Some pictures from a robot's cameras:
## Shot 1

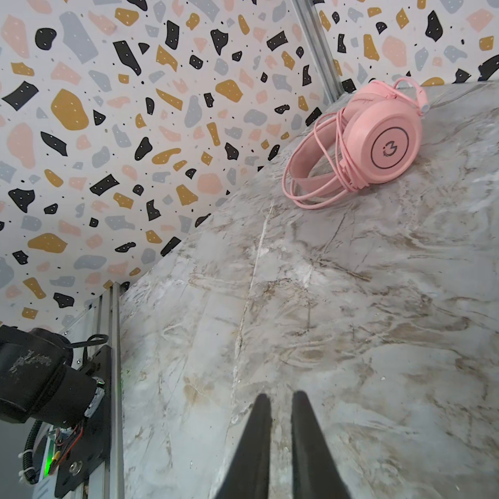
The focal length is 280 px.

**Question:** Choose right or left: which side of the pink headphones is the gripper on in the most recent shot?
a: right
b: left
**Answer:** b

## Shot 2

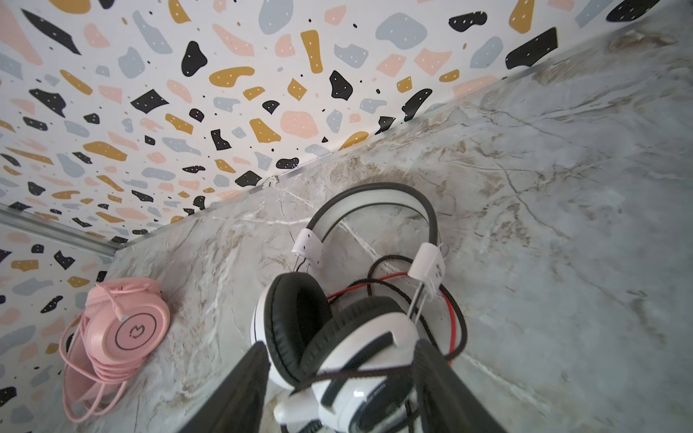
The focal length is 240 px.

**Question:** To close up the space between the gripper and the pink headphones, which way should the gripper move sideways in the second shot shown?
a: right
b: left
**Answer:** b

